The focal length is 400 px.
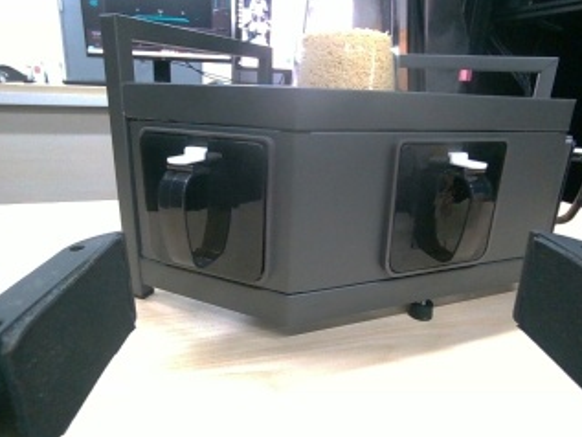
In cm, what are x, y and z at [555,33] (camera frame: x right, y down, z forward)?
(89.9, -62.9, 136.4)

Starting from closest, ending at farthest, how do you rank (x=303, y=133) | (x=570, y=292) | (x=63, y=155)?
(x=570, y=292) < (x=303, y=133) < (x=63, y=155)

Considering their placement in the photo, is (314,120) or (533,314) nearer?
(533,314)

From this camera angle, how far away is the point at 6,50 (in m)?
2.897

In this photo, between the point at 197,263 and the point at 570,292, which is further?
the point at 197,263

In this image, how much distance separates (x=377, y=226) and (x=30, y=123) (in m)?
1.507

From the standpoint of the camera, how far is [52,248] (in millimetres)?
321

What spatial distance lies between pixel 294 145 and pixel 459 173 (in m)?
0.089

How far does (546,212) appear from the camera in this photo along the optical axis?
262 mm

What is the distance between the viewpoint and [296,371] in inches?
7.38

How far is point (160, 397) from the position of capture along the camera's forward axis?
0.168 m

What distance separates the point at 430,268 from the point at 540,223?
0.093 meters

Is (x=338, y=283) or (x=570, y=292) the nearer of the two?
(x=570, y=292)

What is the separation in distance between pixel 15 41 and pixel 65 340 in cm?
371.5

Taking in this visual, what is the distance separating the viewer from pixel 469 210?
0.205 m

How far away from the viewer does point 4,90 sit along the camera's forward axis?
1.250 metres

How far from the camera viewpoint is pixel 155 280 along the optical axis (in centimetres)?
23.5

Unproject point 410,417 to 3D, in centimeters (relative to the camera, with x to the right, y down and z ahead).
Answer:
(4.9, 8.1, 16.2)

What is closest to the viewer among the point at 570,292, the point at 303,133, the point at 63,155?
the point at 570,292

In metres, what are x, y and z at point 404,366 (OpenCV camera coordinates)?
(0.055, 0.072, 0.195)

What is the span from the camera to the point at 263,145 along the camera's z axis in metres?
0.181

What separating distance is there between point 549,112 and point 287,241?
17.8 centimetres

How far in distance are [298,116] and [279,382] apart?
0.392 feet
